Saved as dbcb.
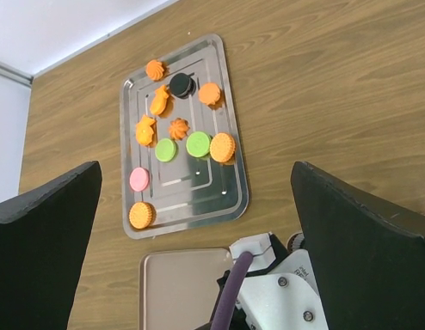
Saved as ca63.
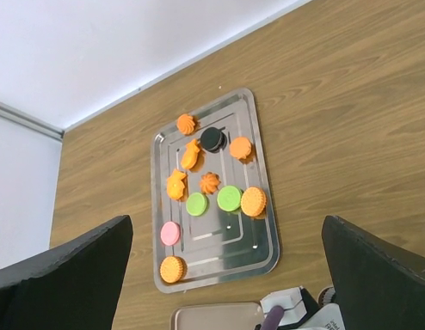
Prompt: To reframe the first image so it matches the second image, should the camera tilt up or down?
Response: Up.

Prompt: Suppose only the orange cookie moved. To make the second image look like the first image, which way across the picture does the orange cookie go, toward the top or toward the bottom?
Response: Toward the top.

